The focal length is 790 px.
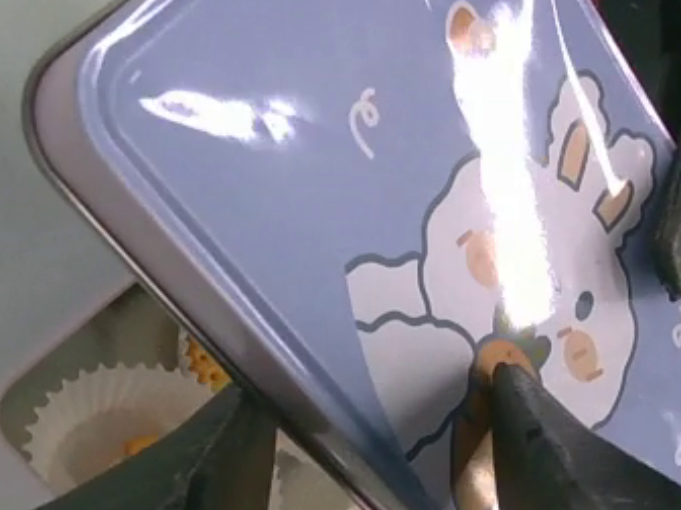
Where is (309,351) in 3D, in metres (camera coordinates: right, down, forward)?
(-0.005, 0.015, 0.123)

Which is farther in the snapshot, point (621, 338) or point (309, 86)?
point (621, 338)

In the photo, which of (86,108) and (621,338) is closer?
(86,108)

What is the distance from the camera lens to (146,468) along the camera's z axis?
0.095 meters

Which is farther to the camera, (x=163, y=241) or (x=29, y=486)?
(x=29, y=486)

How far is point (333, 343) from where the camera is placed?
0.413 ft

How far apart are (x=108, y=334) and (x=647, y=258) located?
14.8cm

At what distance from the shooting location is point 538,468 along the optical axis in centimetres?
9.5

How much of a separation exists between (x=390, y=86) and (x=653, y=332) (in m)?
0.088

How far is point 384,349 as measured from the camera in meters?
0.132

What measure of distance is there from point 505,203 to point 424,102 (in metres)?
0.026

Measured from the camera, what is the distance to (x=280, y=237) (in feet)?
0.399

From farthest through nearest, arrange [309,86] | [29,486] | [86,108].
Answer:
[29,486]
[309,86]
[86,108]

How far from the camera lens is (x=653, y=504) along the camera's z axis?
7.8 cm

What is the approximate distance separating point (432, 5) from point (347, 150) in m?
0.036

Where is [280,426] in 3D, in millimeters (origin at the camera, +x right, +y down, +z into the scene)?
(-10, 28, 129)

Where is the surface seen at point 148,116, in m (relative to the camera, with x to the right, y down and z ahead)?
(-0.026, -0.019, 0.111)

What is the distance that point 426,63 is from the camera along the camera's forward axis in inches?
5.68

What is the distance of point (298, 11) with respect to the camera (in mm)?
129

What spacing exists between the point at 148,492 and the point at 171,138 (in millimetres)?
49

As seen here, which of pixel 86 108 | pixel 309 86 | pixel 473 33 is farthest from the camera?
pixel 473 33

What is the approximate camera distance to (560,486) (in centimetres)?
8.6
